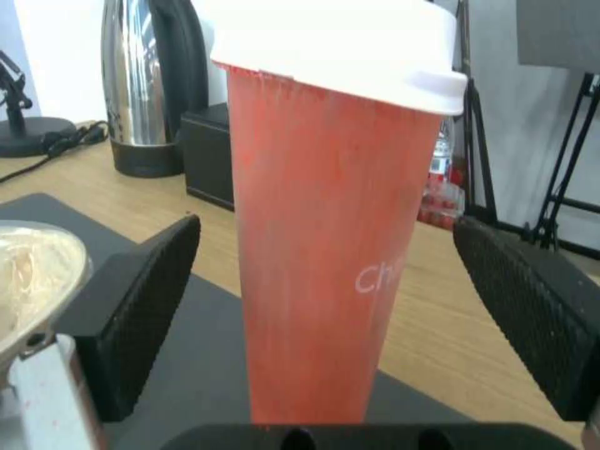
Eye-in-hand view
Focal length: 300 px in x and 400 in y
- Depth ordering question: the spot at (312, 374) in front of the spot at (410, 45) relative to the camera? Return a boolean.
- False
- From where the camera is, is the spot at (506, 184) the more distant one compared to the spot at (370, 254)? Return a boolean.
- True
- camera to the spot at (457, 387) longer than camera to the spot at (559, 329)? Return a boolean.
- True
- Where along the depth axis is the spot at (268, 316), counting from the camera in cm? Tell me briefly.
- Roughly 12.1 cm.
